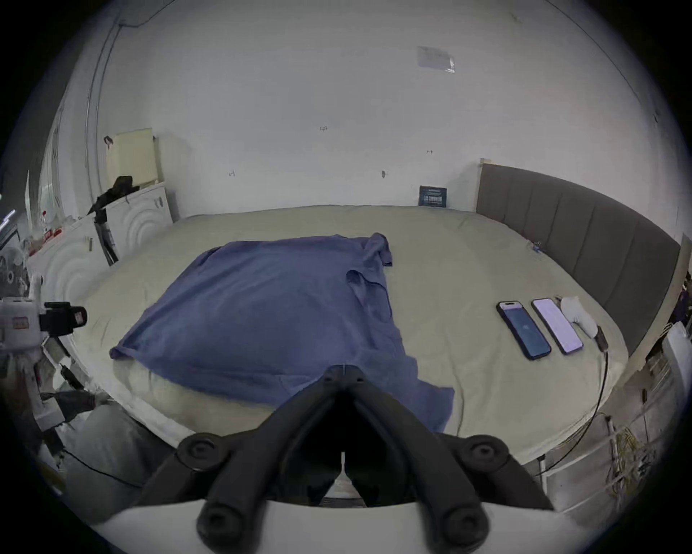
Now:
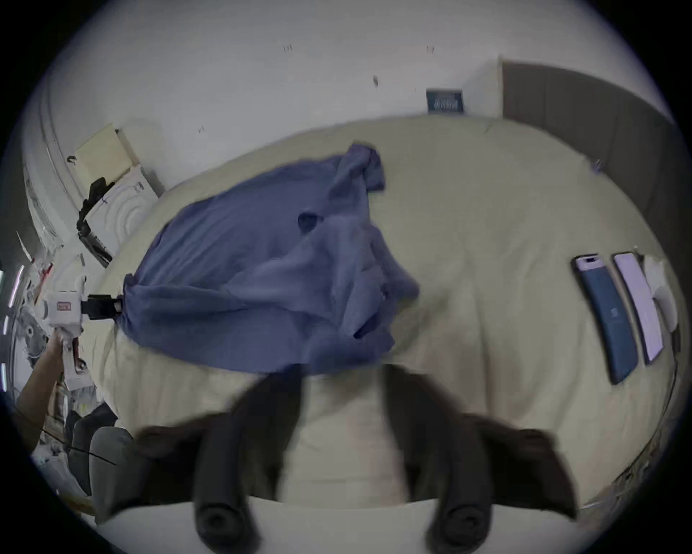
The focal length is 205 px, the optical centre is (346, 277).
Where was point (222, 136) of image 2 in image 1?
[250, 187]
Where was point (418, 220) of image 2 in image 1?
[413, 283]
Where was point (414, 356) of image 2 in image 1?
[416, 337]
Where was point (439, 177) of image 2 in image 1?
[425, 261]
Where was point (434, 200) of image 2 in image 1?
[421, 274]
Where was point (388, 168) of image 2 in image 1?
[393, 252]
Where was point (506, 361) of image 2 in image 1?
[459, 341]
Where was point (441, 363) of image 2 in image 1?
[428, 340]
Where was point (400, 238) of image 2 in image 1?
[404, 291]
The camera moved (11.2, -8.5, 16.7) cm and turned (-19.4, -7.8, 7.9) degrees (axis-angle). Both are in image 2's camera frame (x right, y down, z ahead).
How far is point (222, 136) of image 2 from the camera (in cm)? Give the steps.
In image 1: (250, 187)
Lens distortion: too large to triangulate
Depth ≈ 82.7 cm
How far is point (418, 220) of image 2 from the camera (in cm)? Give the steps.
In image 1: (413, 283)
Lens distortion: small
With the camera's turn undone = (413, 283) rotated by (19.4, 7.8, -7.9) degrees = (446, 197)
Shift in x = 446 − 418 = 28 px
Pixels from centre = 446 − 346 = 100 px
Depth = (focal length × move right − pixels from centre × move ahead) ÷ shift = (205 × 11.2 − 100 × 16.7) ÷ 28 = (2296 − 1670) ÷ 28 = 626 ÷ 28 = 22.4 cm
